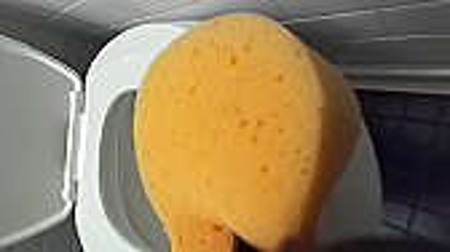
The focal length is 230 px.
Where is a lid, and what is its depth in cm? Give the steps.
Pixel: (41, 105)
Opposite edges: (41, 54), (41, 229)
Apparent size = 229 - 54 = 175 px
Physical size ~ 31.2 cm
Depth = focal length * physical size / apparent size = 230 * 31.2 / 175 = 41.0 cm
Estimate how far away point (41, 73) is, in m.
0.416
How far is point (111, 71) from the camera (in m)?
0.367
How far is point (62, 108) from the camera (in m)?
0.436
